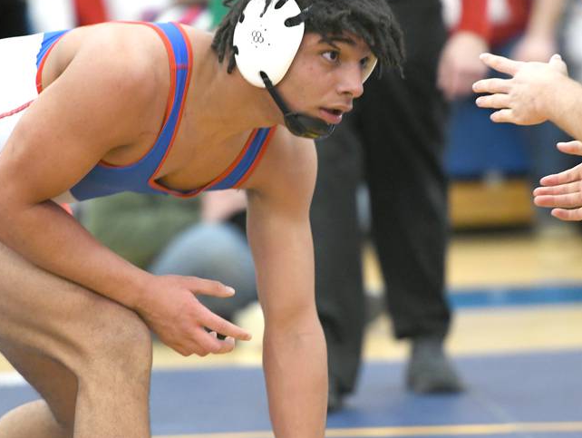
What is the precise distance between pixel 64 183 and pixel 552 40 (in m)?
8.71

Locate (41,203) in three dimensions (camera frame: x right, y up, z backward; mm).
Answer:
(-493, 30, -5442)

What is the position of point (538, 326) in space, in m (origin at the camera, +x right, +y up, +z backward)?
(1.00, -0.43, -11.14)

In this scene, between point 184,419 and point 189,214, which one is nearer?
point 184,419

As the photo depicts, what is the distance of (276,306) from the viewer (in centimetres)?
599

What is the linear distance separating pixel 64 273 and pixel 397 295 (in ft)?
12.0

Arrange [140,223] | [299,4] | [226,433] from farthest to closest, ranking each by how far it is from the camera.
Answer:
[140,223], [226,433], [299,4]

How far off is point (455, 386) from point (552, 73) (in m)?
3.72

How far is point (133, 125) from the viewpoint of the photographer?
5395 mm

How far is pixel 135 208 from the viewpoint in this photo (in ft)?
36.0

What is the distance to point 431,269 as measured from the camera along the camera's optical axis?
29.3 ft

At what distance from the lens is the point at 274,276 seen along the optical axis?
597 cm

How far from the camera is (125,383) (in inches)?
207

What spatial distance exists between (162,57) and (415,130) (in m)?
3.32

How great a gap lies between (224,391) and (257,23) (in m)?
3.89

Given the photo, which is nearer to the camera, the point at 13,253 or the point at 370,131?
the point at 13,253

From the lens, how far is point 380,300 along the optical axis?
1147 cm

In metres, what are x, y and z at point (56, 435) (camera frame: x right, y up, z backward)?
(-0.53, -0.49, -6.21)

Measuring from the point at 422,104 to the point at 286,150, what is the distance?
2.87 m

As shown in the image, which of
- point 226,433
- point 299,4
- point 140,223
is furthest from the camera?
point 140,223

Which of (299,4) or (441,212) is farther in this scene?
(441,212)

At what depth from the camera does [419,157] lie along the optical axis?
28.9ft

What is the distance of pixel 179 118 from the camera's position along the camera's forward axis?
18.2 ft
